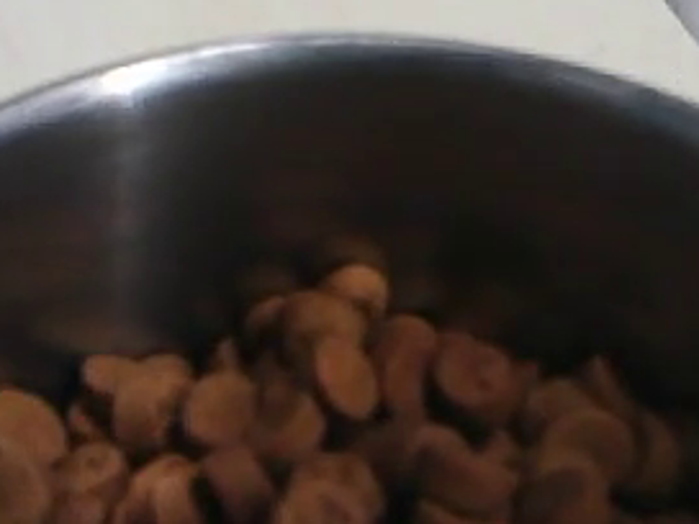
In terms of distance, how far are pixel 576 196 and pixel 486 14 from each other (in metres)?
0.328

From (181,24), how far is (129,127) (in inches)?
10.53

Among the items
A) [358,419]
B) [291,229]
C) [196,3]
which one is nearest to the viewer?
[358,419]

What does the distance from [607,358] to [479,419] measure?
1.9cm

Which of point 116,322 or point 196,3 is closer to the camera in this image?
point 116,322

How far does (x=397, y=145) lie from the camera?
12.1 centimetres

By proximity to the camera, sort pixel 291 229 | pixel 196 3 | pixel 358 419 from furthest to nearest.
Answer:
pixel 196 3 → pixel 291 229 → pixel 358 419

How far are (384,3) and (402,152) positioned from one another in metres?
0.303

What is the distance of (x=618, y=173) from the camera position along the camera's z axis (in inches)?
4.62

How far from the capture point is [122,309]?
0.402ft

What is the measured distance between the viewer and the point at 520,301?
0.131 meters

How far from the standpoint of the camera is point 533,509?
87 millimetres

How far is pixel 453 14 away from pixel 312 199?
318 millimetres

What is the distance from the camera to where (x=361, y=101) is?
117mm

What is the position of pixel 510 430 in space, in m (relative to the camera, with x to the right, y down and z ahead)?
(0.015, 0.016, 0.121)

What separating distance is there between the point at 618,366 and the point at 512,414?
1.4 centimetres

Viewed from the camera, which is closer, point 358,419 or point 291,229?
point 358,419

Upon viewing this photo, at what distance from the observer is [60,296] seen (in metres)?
0.117

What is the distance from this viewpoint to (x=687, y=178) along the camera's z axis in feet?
0.372

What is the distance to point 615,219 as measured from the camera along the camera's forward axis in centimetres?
12.0

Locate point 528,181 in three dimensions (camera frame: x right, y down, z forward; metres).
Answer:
(0.017, -0.008, 0.122)

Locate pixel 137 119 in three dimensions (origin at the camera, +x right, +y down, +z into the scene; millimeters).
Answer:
(-19, -13, 110)

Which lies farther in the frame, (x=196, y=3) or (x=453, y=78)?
(x=196, y=3)
